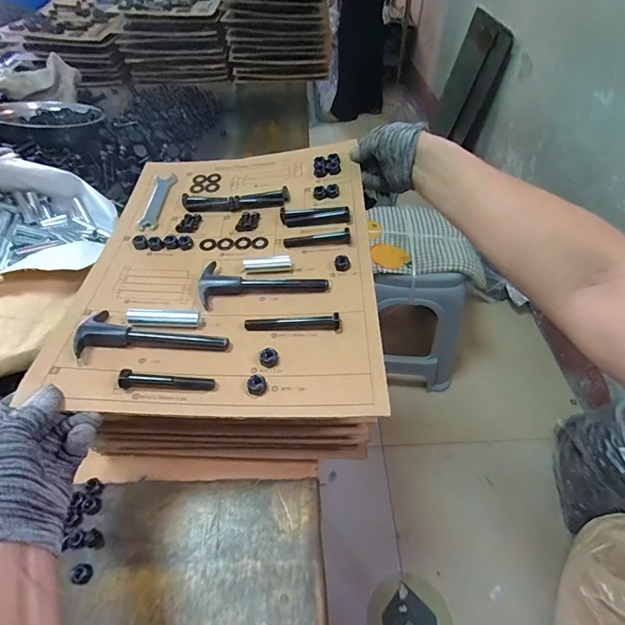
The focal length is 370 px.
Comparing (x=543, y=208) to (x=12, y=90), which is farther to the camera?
(x=12, y=90)

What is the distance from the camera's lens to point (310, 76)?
1208mm

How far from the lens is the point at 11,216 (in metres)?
0.613

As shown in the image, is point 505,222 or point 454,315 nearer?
point 505,222

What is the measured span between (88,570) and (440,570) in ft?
3.040

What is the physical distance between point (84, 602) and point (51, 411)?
206 millimetres

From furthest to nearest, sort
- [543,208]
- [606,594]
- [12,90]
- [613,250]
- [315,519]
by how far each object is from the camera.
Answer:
1. [12,90]
2. [606,594]
3. [315,519]
4. [543,208]
5. [613,250]

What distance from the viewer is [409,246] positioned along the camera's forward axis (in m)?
1.024

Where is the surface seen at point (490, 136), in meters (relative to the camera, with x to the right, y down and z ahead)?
(0.858, -0.849, 1.798)

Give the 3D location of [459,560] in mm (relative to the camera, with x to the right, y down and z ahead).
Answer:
(388, 655, 984)

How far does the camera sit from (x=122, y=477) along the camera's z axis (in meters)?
0.414

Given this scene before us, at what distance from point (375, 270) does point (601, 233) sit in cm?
67.9

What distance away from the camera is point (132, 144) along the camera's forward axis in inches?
33.15

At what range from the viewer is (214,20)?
109.8 cm

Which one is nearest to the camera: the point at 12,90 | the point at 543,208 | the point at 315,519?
the point at 543,208

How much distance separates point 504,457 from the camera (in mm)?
1140

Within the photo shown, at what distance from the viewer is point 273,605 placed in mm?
342

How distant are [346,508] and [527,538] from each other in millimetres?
490

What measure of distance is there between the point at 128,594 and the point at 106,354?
9.01 inches

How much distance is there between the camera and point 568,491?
1024 mm

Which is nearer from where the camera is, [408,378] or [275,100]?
[275,100]

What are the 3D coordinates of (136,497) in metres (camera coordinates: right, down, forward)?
(-0.190, 0.199, 0.403)

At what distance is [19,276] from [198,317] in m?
0.313
